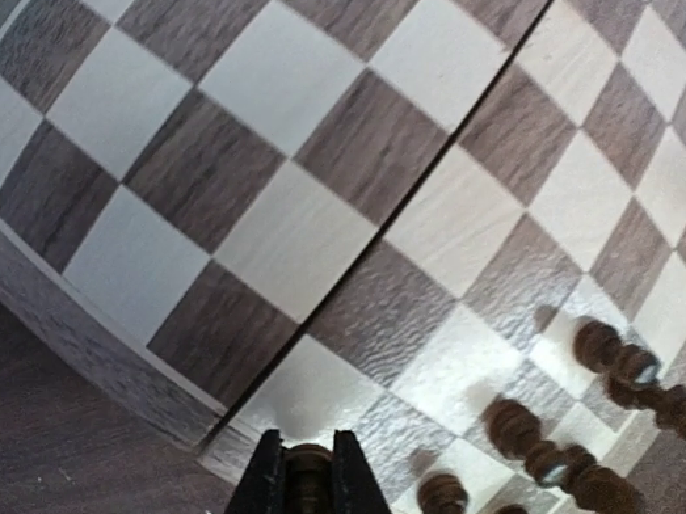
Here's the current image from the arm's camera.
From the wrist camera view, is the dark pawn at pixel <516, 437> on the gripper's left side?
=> No
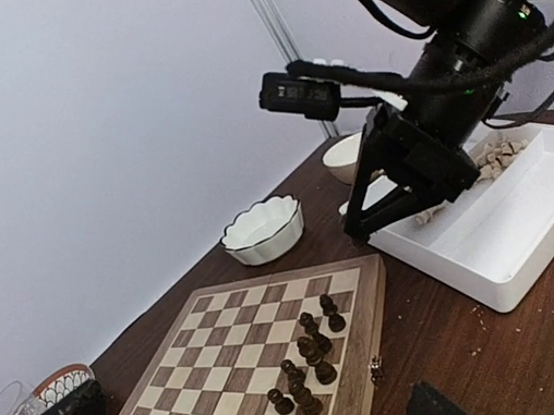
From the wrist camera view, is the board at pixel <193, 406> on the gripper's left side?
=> Yes
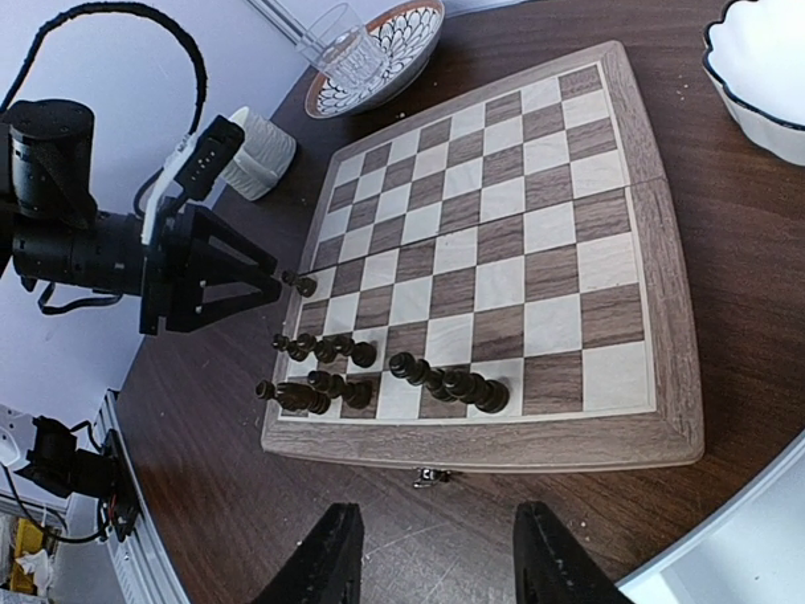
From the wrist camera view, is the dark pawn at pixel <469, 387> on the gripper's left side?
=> No
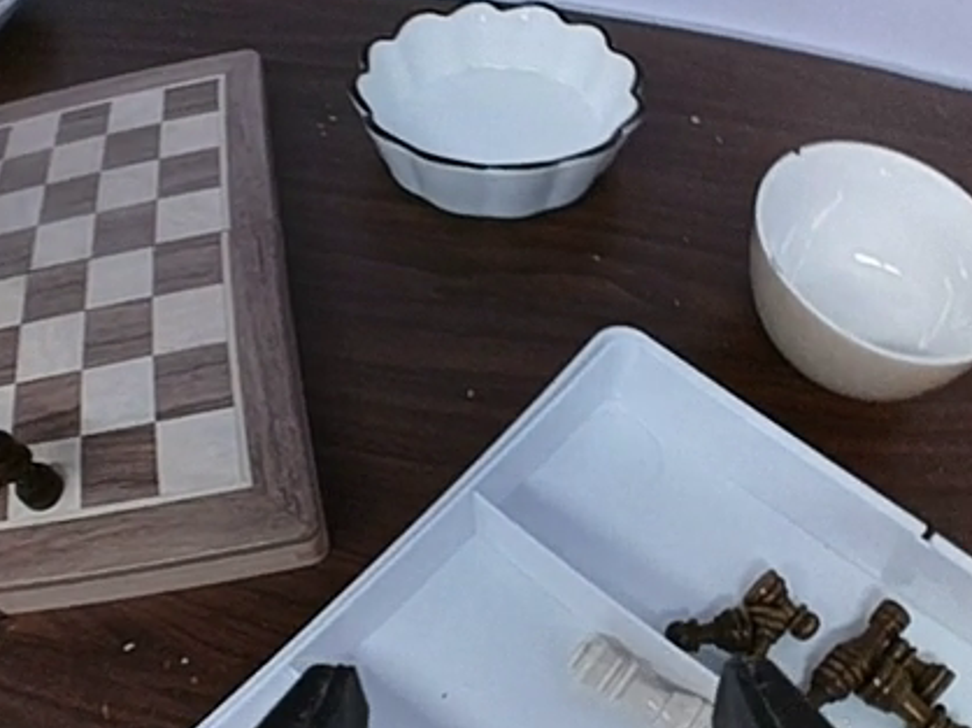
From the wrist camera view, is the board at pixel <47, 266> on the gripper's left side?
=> Yes
